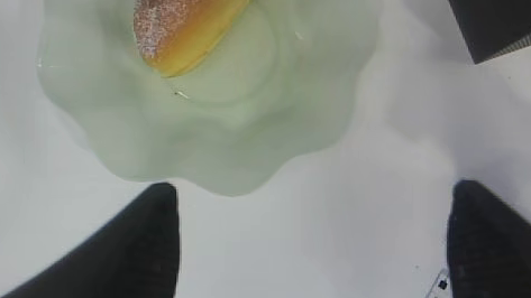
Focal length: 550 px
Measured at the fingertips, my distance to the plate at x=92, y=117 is 26.8 cm.
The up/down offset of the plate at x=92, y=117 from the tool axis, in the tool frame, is 7.8 cm down.
